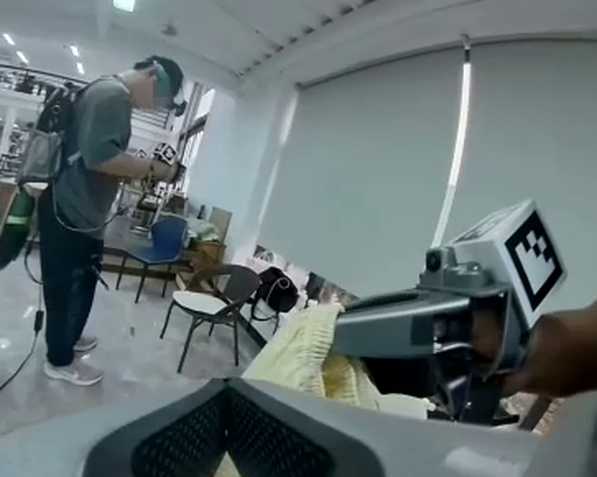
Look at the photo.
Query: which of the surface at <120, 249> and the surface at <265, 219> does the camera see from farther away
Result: the surface at <265, 219>
